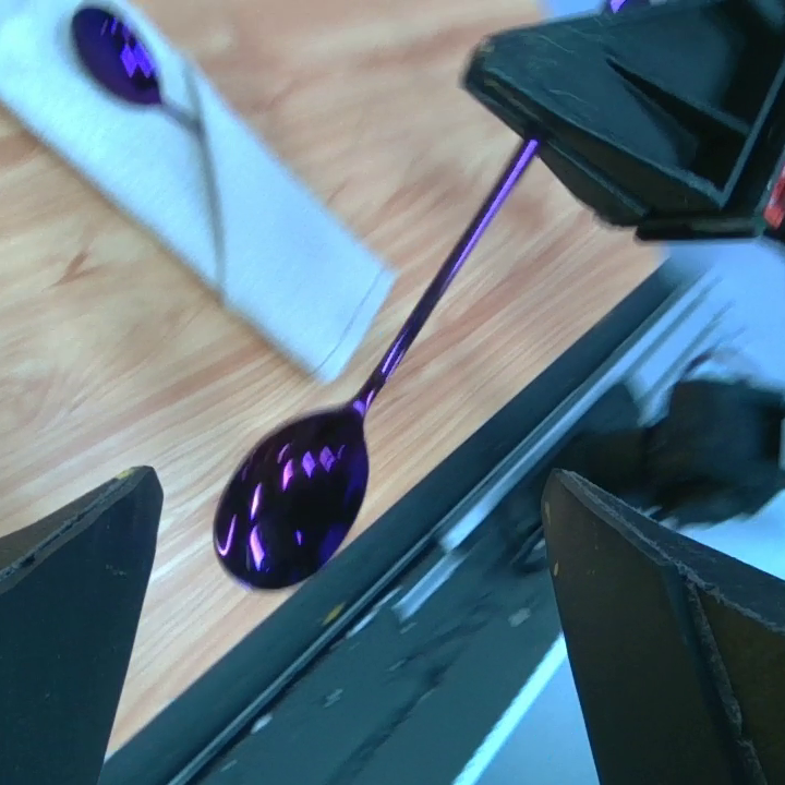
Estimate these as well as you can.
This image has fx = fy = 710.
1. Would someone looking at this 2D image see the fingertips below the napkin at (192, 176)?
Yes.
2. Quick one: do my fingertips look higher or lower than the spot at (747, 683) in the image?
In the image, the fingertips appear higher than the spot at (747, 683).
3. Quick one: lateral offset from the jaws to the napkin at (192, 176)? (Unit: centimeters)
Estimate: 8.7 centimetres to the left.
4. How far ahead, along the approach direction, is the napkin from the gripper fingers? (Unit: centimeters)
That'd be 24.7 centimetres.
